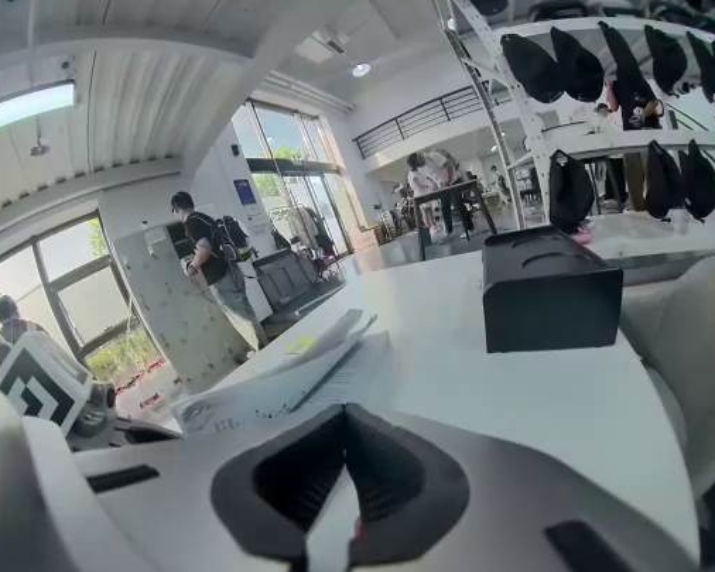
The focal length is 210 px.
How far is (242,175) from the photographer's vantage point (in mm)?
3115

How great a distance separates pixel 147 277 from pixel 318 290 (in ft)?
6.885

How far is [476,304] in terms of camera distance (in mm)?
317

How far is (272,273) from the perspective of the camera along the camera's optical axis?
282.6 centimetres

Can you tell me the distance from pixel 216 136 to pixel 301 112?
4.353m

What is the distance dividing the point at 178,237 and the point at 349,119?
634.1 centimetres

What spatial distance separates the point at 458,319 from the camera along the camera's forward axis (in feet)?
0.974

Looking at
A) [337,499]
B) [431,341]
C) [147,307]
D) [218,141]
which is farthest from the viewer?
[218,141]

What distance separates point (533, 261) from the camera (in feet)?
0.704

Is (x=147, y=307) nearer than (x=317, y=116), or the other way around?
(x=147, y=307)

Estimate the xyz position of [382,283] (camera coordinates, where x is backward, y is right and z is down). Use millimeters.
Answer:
(-614, 71, -9)

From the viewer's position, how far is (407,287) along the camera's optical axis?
20.03 inches

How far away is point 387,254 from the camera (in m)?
3.751

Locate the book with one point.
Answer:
(283, 369)

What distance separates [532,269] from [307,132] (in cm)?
660.6

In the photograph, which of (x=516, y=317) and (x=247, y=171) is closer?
(x=516, y=317)

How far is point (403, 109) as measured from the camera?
5.125 meters

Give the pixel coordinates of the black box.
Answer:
(553, 288)

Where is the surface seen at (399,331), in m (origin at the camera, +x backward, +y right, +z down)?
(-0.327, 0.066, 0.070)
